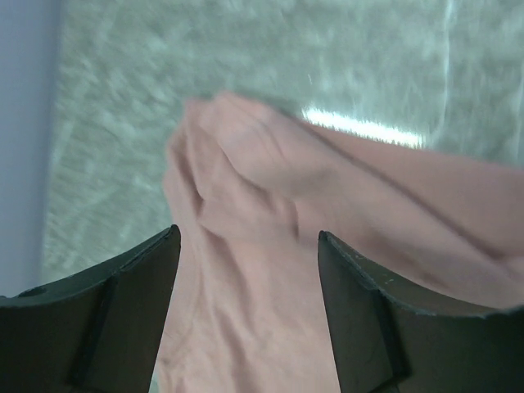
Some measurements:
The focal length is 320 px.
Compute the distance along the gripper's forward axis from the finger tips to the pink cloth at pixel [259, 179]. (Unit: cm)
6 cm
